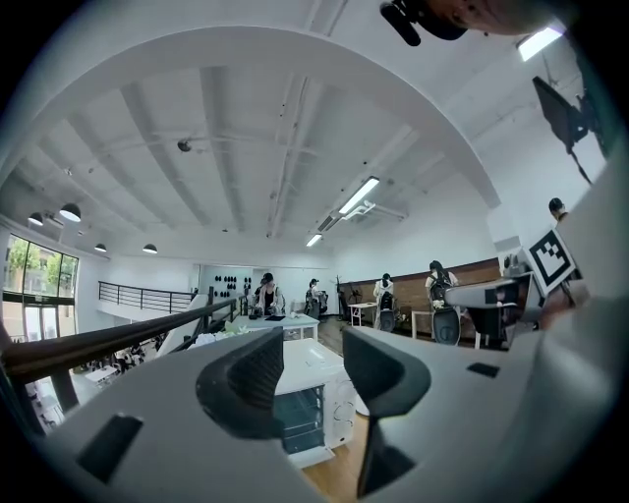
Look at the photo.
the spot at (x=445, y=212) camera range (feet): 8.2
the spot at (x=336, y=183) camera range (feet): 10.6
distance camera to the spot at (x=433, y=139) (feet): 5.9
